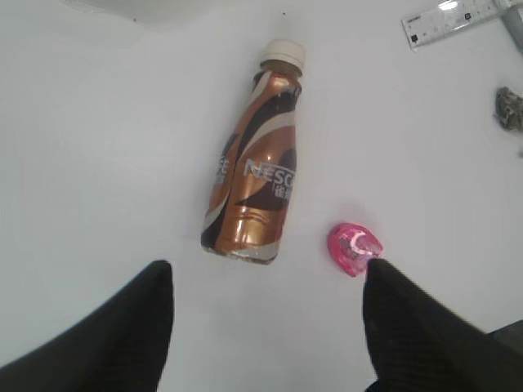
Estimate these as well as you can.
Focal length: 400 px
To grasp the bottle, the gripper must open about 5.2cm.
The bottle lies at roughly 27.0cm from the camera.
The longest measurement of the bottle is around 16.0cm.
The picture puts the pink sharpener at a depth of 32.2cm.
